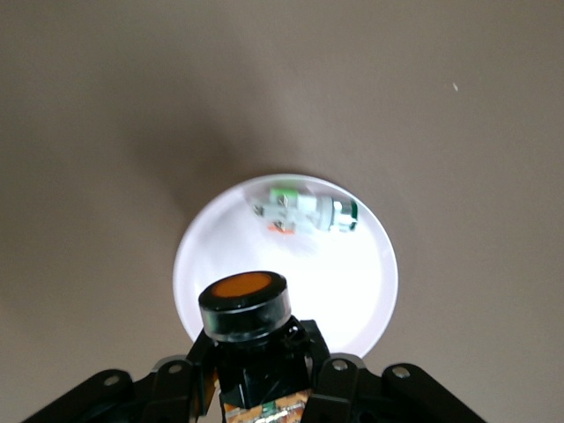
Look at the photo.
Operator: camera to the switch located at x=244, y=304 distance pls
Use mm.
Robot: 122 mm
Operator: Is point x=402, y=18 nearer to the point the photo was taken from than point x=508, y=292? Return a boolean.
Robot: True
Operator: Quick one: how much further out is point x=269, y=43 than point x=153, y=395? Use mm.
Robot: 163 mm
Operator: How far is the switch located at x=244, y=304 away from the plate located at x=362, y=285? Use mm.
Robot: 197 mm
